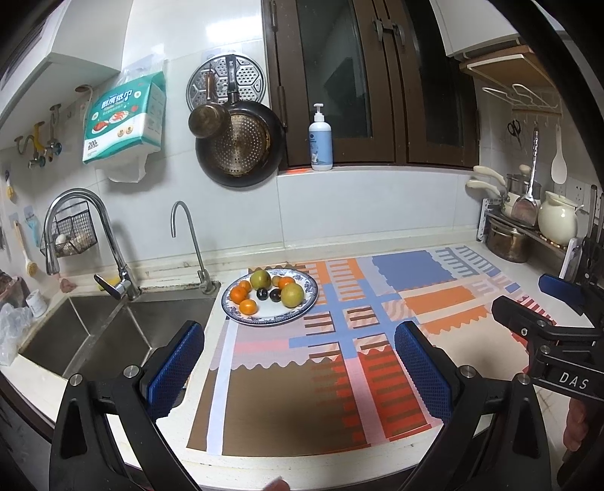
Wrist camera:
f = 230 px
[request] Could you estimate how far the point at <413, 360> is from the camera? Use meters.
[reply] 0.085
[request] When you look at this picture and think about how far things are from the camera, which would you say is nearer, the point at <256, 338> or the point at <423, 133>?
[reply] point at <256, 338>
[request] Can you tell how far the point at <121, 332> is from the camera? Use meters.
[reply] 0.442
